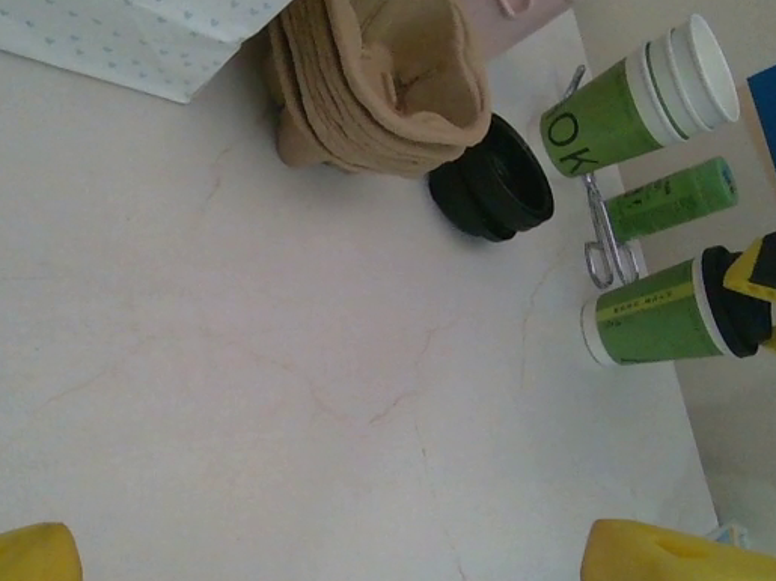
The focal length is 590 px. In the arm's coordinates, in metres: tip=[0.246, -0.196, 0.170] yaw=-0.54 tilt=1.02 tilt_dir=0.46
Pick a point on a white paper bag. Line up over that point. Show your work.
White paper bag: pixel (154, 32)
Going straight down, the gripper lands at: (33, 551)
Error right in the image ≈ 0.002 m
Error up in the image ≈ 0.197 m
Image right, in the arm's axes = (cos(yaw), sin(yaw)) = (cos(-0.54), sin(-0.54)) = (0.858, -0.514)
Image up, in the arm's axes = (-sin(yaw), cos(yaw)) = (0.514, 0.858)
Move = error right × image right + error up × image up = 0.002 × (0.858, -0.514) + 0.197 × (0.514, 0.858) = (0.103, 0.168) m
Goal = tip + move = (0.246, -0.196) + (0.103, 0.168) = (0.349, -0.028) m
Length of the move = √(0.103² + 0.168²) = 0.197 m
Already lined up (within 0.02 m)? 0.197 ≥ 0.02, so no
